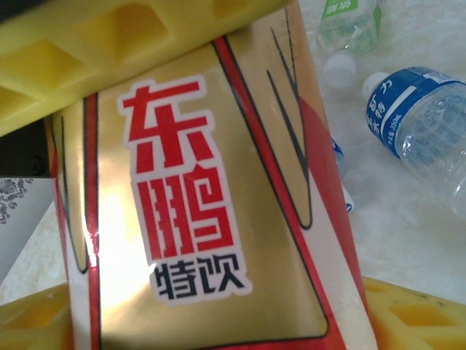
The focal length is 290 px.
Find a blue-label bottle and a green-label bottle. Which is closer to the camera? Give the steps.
Blue-label bottle: at (419, 109), depth ≈ 19.6 cm
Green-label bottle: at (349, 19), depth ≈ 29.4 cm
Comparison: 19.6 < 29.4
Answer: blue-label bottle
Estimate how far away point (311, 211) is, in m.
0.057
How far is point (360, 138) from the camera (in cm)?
28.0
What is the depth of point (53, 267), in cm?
46.7
